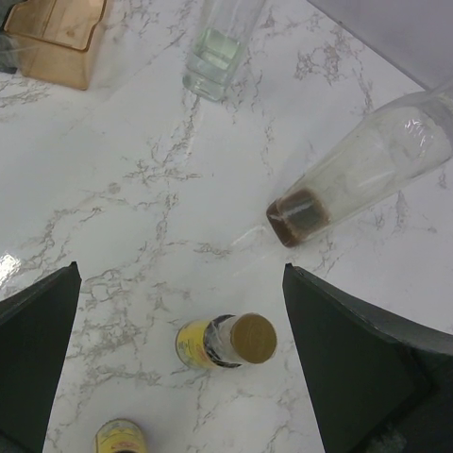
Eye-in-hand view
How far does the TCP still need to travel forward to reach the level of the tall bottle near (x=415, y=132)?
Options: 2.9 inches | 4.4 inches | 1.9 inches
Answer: 4.4 inches
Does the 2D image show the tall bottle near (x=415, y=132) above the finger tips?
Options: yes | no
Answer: yes
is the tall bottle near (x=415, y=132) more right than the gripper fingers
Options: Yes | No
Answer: Yes
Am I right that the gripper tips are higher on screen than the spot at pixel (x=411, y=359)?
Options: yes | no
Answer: yes
